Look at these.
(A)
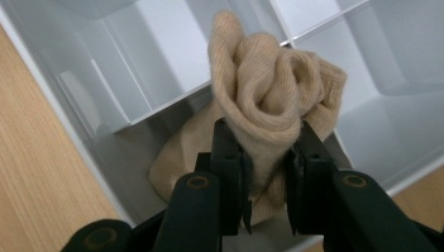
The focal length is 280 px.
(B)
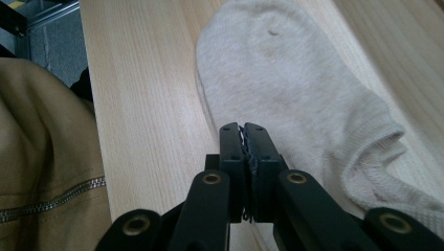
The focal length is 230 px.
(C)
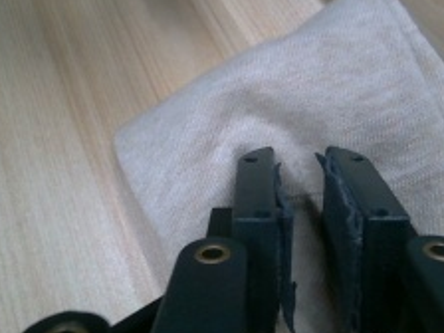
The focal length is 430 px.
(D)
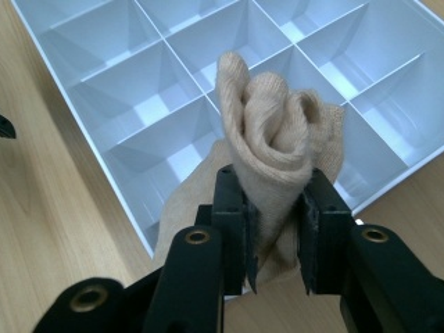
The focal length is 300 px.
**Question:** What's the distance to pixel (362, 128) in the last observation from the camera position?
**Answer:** 205mm

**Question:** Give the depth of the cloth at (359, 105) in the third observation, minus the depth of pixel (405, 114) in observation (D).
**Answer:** -163mm

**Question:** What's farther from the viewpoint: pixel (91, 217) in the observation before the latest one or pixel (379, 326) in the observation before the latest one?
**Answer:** pixel (91, 217) in the observation before the latest one

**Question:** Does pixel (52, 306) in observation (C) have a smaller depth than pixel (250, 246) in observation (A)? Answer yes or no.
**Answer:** no

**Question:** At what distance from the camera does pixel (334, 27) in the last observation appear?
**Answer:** 237mm

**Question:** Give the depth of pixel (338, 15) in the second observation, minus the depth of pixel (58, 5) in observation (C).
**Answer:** -29mm

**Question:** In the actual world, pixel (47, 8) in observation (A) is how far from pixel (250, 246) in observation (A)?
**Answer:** 114mm

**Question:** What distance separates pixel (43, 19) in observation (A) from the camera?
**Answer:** 96mm

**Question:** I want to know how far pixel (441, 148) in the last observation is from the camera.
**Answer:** 163mm

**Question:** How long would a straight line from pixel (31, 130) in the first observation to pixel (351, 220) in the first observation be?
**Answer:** 168mm

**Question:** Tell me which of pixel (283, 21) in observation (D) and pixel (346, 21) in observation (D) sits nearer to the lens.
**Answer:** pixel (346, 21) in observation (D)

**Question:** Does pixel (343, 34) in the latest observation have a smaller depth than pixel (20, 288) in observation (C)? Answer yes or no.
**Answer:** no

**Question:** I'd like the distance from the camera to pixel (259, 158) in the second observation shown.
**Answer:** 65mm

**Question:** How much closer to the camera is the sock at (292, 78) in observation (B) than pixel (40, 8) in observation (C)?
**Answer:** 35mm

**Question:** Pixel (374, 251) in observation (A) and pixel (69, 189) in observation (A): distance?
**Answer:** 162mm

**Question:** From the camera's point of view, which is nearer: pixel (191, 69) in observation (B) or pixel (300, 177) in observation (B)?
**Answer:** pixel (300, 177) in observation (B)

